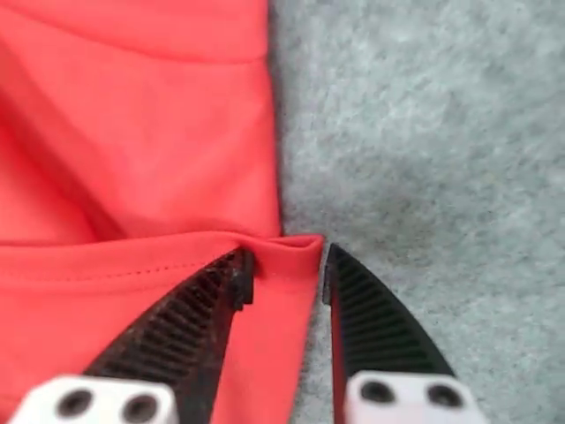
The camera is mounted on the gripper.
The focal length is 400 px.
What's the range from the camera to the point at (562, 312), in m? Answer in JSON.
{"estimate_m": 0.137}
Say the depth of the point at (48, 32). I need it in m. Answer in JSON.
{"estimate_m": 0.100}
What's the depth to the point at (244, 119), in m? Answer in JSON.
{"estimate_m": 0.106}
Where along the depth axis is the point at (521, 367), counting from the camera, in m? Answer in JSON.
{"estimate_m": 0.150}
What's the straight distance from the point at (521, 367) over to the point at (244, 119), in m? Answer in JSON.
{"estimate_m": 0.137}
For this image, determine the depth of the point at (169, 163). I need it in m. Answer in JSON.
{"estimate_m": 0.113}
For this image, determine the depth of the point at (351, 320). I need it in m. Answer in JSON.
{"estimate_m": 0.097}
